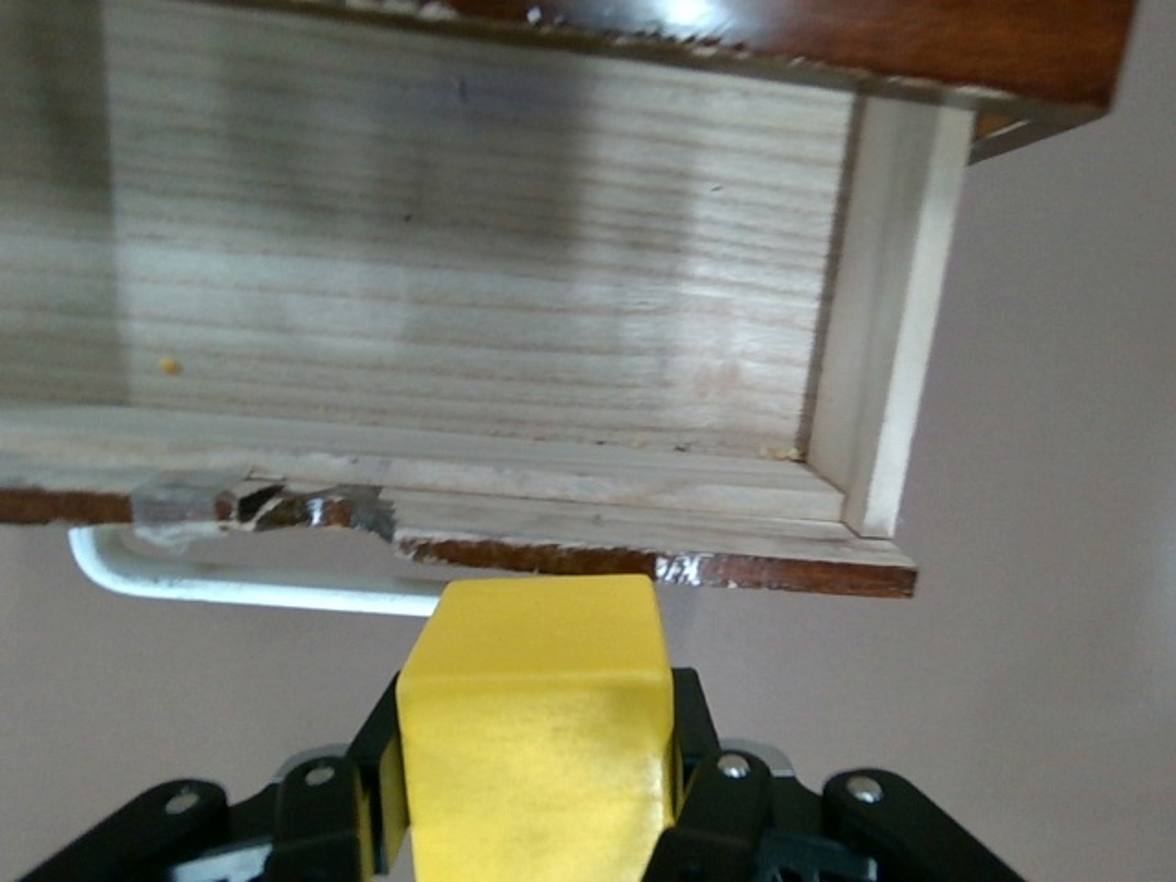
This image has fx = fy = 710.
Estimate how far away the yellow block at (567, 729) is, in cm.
12.7
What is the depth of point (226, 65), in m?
0.218
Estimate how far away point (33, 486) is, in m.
0.182
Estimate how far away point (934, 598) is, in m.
0.396
